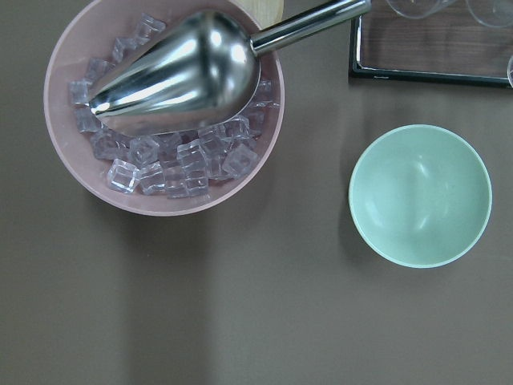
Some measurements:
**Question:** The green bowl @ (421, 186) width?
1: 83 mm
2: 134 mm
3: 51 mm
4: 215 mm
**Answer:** 2

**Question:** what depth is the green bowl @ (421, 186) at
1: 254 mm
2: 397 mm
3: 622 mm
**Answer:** 2

